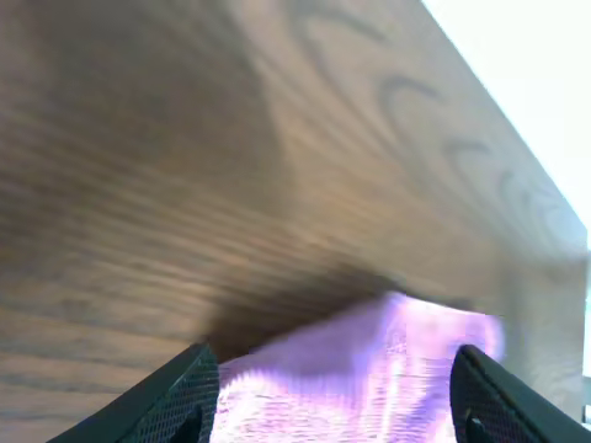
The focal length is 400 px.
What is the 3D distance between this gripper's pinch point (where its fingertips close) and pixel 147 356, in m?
0.098

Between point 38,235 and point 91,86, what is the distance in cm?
5.6

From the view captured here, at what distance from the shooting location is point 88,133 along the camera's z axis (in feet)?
0.490

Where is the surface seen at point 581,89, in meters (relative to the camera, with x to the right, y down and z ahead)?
(0.320, -0.148, 0.416)

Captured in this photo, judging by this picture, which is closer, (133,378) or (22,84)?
(22,84)

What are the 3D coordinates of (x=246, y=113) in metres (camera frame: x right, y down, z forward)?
(-0.023, -0.052, 0.196)

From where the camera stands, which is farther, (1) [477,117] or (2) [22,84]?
(1) [477,117]

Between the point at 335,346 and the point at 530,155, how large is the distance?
0.442 m

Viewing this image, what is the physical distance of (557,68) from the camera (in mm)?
394

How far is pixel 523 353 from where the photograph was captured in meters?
0.498

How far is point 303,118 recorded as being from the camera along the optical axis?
223 millimetres

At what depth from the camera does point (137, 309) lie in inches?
6.35

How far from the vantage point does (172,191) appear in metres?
0.171

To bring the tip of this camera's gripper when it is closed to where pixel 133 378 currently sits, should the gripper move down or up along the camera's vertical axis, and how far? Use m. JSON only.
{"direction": "down", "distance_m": 0.027}

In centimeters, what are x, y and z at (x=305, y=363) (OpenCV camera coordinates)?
(0.6, 7.6, 21.3)

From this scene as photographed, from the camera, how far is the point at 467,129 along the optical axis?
1.226 ft

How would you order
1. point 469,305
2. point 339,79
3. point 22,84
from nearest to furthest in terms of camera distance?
1. point 22,84
2. point 339,79
3. point 469,305

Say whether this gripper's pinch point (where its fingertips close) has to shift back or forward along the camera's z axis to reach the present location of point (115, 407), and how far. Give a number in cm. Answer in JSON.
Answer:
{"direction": "back", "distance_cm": 3.0}

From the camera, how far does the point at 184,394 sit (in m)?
0.078

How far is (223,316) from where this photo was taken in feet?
0.616

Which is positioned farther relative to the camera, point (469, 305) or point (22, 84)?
point (469, 305)

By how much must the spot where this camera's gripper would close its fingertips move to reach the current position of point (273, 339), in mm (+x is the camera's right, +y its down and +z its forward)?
(-18, 27, 113)

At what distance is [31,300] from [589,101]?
0.546 metres

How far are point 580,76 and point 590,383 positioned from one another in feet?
3.065

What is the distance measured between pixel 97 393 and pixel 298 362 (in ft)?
0.310

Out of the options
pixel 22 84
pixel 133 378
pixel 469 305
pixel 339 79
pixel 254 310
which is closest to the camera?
pixel 22 84

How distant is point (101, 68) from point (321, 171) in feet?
0.398
